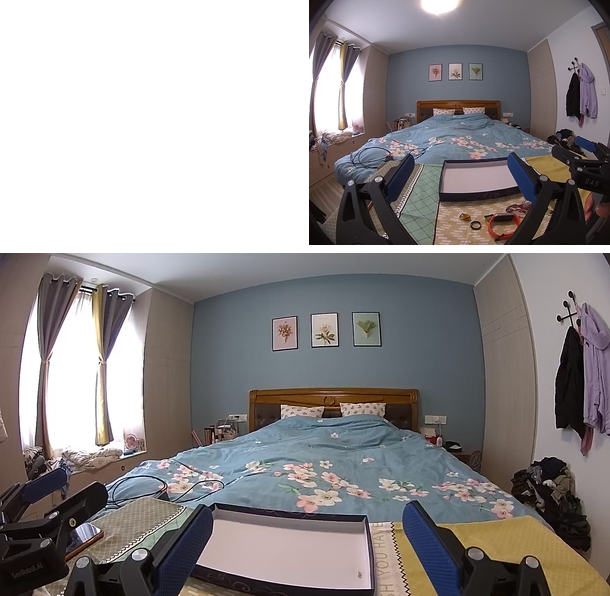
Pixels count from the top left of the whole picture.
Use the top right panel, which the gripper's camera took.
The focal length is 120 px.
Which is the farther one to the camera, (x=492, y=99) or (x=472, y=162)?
(x=492, y=99)

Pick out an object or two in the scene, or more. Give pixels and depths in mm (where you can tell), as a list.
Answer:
- orange-strapped watch [502,223]
- dark ring [475,224]
- open dark box [479,194]: 237 mm
- bed [452,139]: 910 mm
- gold ring [464,217]

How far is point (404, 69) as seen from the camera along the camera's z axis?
2.394 meters

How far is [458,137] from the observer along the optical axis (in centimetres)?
99.0

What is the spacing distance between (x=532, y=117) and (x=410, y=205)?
9.420ft

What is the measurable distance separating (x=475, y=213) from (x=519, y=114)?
2.677m

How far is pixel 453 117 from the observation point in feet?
6.941

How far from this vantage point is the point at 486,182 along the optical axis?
31.6cm

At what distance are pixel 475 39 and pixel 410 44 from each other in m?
1.483

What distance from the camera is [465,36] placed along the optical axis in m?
1.958

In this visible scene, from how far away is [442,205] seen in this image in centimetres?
22.4

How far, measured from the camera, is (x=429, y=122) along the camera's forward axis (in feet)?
5.984

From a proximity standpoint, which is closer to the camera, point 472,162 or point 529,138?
point 472,162

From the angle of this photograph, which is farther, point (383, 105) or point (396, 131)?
point (383, 105)

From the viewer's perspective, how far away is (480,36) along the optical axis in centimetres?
192.8

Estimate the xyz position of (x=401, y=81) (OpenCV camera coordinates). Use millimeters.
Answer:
(-1431, -971, 2426)

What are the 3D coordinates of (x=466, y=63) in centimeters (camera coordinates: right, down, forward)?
(13.3, -128.3, 236.8)

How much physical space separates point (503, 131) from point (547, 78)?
5.109 feet
